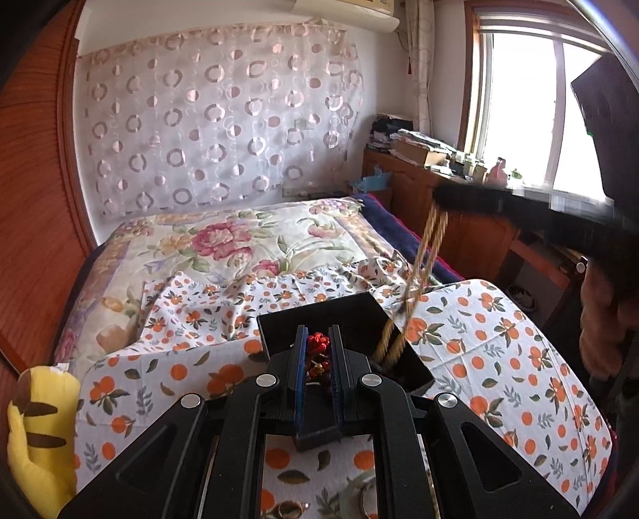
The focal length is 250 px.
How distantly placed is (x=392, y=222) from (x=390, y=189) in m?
0.780

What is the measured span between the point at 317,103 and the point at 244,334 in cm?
182.8

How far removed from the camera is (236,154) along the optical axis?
1671 mm

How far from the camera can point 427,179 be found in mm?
1487

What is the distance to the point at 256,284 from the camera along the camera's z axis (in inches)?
29.90

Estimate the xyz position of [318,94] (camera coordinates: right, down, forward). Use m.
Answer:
(-0.005, -1.414, 1.583)

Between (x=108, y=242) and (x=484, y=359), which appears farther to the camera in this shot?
(x=108, y=242)

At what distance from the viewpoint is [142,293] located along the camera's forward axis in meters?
0.660

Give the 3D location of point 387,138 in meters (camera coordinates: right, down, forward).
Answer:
(0.579, -1.133, 1.818)

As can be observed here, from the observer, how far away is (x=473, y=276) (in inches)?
50.67

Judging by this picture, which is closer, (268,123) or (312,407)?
(312,407)

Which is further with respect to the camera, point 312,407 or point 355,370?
point 312,407

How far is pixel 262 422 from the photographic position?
2.57 inches

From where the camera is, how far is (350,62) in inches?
58.11

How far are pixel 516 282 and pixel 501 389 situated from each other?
162.5 centimetres

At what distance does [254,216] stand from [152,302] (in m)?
0.659

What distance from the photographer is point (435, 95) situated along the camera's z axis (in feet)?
4.972

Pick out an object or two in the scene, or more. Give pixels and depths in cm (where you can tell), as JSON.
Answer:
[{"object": "floral cover", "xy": [240, 239], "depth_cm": 98.3}, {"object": "pale bangle", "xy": [355, 487]}, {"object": "orange-print cloth", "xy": [499, 359], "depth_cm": 25.5}, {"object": "yellow plush toy", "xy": [40, 435]}, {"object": "gold rope chain", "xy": [423, 272]}, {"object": "shallow black tray", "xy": [355, 315], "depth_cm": 27.5}]
